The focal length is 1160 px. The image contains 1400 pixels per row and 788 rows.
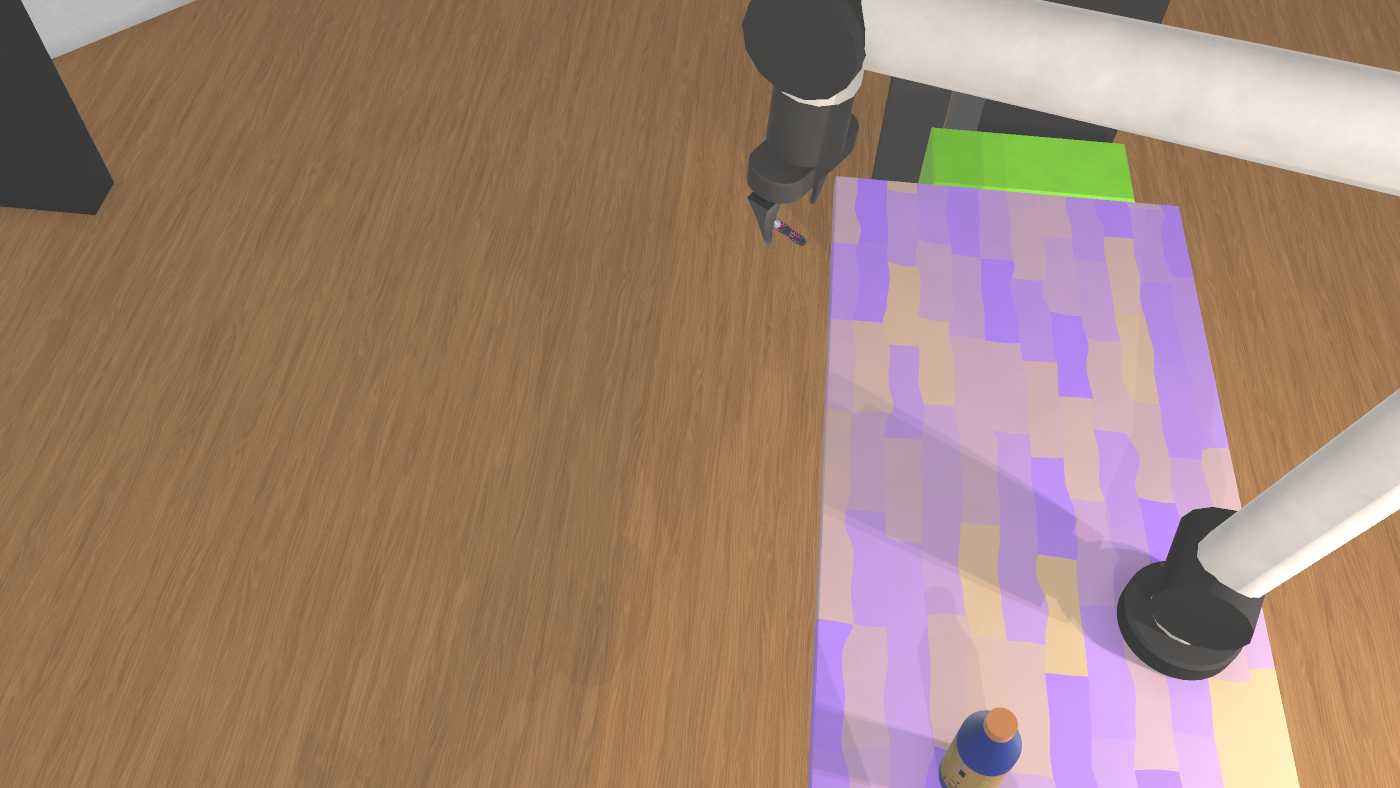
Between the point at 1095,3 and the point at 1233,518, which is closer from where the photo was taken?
the point at 1233,518

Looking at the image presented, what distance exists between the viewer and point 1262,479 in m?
2.22

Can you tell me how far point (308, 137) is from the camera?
2.72m

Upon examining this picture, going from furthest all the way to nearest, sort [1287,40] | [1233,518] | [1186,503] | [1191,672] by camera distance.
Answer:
[1287,40], [1186,503], [1191,672], [1233,518]

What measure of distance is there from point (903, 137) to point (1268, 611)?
1171 mm

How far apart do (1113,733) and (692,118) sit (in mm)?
1905

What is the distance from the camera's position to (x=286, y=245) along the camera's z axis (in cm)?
251.6

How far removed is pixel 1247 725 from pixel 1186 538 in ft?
0.74

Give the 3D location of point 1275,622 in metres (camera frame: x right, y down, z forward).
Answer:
(1.013, 0.402, 2.045)

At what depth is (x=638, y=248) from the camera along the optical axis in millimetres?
2539

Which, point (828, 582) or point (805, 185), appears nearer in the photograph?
point (805, 185)

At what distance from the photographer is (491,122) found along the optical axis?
2.77 metres

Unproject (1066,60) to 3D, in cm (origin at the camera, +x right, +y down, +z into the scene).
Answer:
(27.2, -24.8, 86.2)

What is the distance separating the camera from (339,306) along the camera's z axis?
2.42 meters

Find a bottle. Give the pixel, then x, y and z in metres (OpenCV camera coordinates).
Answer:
(982,751), at (0.273, 0.346, 1.125)

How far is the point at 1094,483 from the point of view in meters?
1.46

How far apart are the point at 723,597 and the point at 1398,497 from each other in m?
1.22

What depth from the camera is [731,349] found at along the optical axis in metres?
2.38
